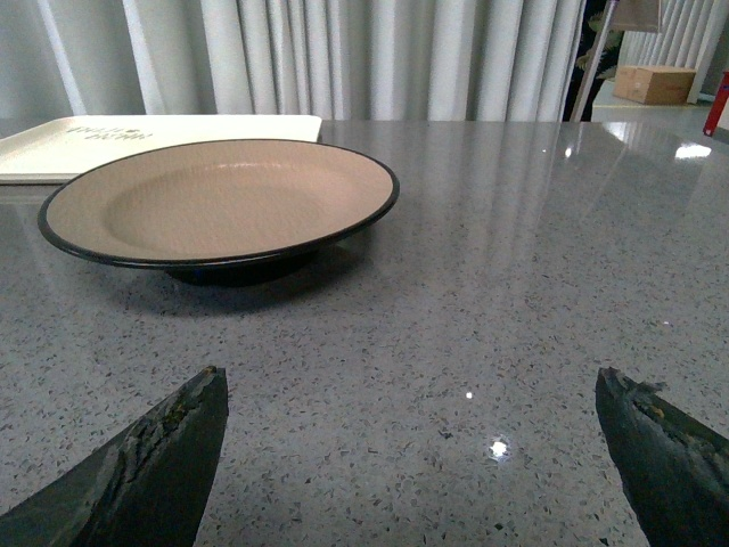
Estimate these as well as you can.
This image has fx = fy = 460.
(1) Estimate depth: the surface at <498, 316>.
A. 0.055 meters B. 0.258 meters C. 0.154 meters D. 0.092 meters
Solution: B
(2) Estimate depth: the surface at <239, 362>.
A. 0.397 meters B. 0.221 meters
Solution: B
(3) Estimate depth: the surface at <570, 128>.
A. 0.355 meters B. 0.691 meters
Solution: B
